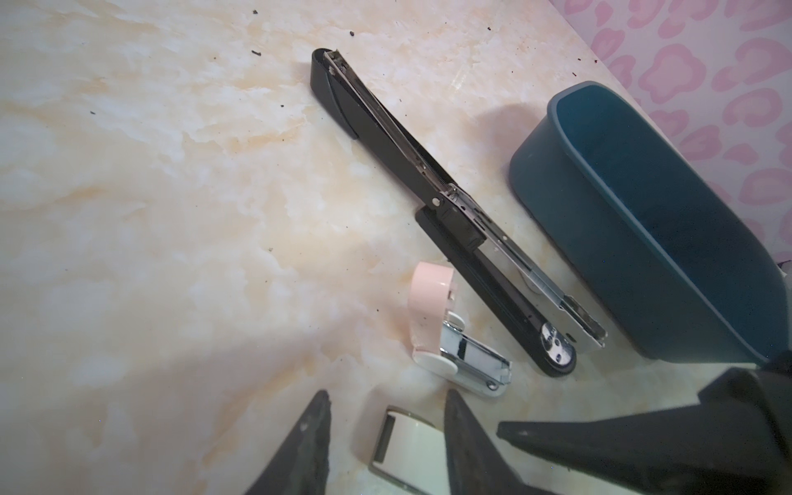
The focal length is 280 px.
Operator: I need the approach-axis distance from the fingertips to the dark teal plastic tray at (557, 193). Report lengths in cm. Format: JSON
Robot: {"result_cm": 16.0}
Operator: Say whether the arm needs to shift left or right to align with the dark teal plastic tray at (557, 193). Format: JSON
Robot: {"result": "right"}
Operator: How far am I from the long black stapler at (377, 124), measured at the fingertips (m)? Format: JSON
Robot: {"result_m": 0.171}
